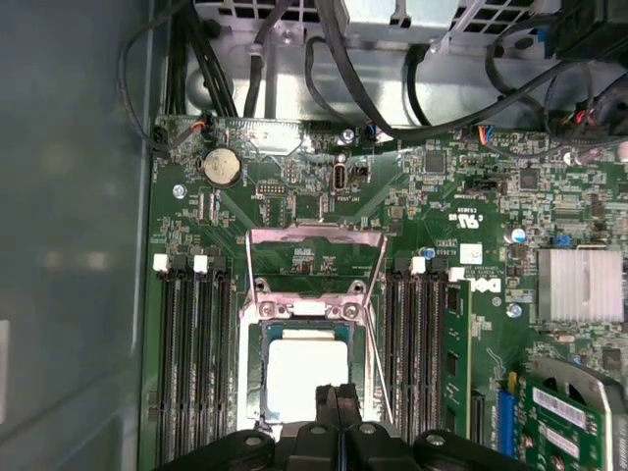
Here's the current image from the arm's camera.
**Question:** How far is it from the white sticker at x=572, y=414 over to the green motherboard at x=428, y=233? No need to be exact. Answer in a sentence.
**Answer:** My estimate is 4 inches.

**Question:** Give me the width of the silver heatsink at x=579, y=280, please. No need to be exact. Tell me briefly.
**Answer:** Close to 2 inches.

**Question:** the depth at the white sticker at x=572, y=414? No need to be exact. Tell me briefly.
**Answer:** About 7 inches from the camera.

